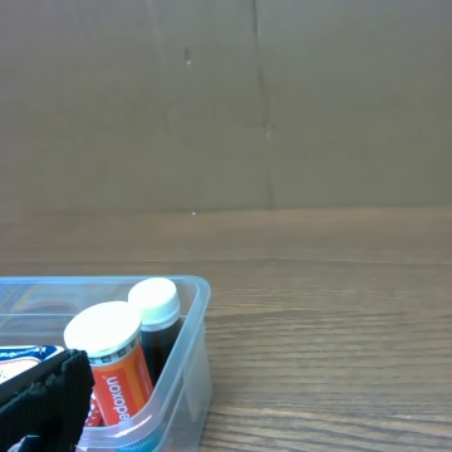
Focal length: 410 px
1. In which lateral direction, left or right, does the bottle at pixel (x=152, y=294) sit relative to the gripper?
(A) left
(B) right
(A)
2. What's the approach distance from the fingertips to the bottle at pixel (x=152, y=294)?
(A) 509 mm
(B) 332 mm
(C) 141 mm
(D) 216 mm
(C)
